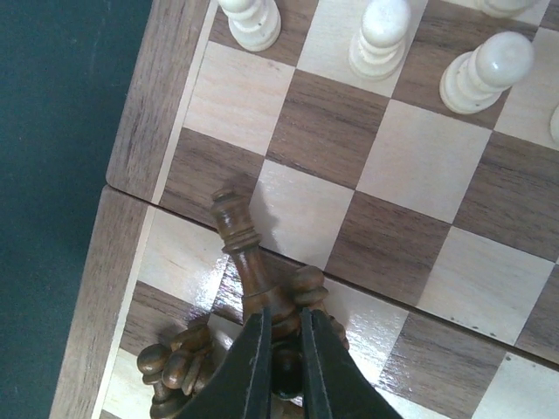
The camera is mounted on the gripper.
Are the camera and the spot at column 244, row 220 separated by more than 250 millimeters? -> no
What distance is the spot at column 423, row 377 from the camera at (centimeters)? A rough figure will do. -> The depth is 11 centimeters.
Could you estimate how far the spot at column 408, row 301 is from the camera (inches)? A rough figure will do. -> It's about 4 inches away.
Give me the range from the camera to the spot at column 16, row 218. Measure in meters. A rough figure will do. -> 0.16 meters or so.
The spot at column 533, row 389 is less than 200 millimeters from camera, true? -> yes
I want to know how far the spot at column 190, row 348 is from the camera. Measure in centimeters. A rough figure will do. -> About 11 centimeters from the camera.
